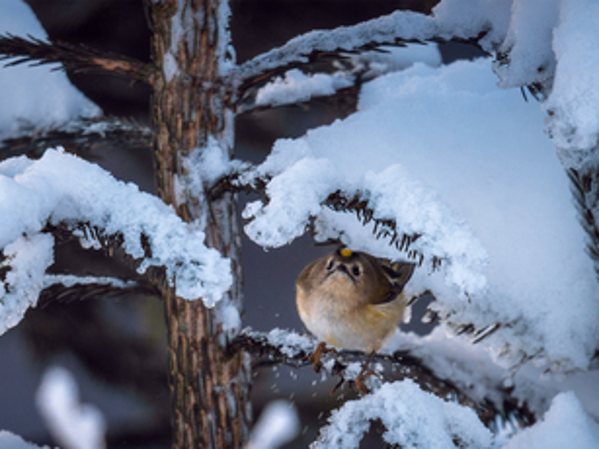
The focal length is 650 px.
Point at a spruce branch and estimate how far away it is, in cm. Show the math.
Position in the image: (397, 362)
Opposite edges: (237, 338), (533, 412)
Size in pixels = √((533 − 237)² + (412 − 338)²) = 305 px
Actual size ≈ 13.2 cm
Depth = focal length × actual size ÷ size in pixels = 650 × 13.2 ÷ 305 = 28.1 cm
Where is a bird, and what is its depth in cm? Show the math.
Position in the image: (352, 301)
Opposite edges: (303, 323), (414, 268)
Size in pixels = √((414 − 303)² + (323 − 268)²) = 124 px
Actual size ≈ 6.0 cm
Depth = focal length × actual size ÷ size in pixels = 650 × 6.0 ÷ 124 = 31.5 cm
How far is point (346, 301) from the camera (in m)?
0.31
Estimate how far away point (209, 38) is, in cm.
25.2
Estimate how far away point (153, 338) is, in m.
0.45
